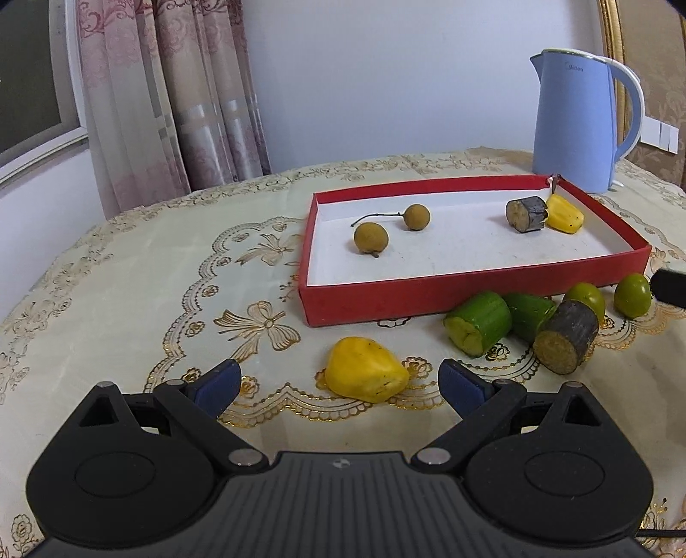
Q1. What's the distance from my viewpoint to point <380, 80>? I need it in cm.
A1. It's about 96.3 centimeters away.

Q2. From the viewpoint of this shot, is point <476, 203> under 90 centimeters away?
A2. yes

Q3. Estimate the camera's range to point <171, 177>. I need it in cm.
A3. 75.4 centimeters, roughly.

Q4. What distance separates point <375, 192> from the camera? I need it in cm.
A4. Roughly 35.8 centimeters from the viewpoint.

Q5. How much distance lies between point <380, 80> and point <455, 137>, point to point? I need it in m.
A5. Straight line: 0.336 meters.

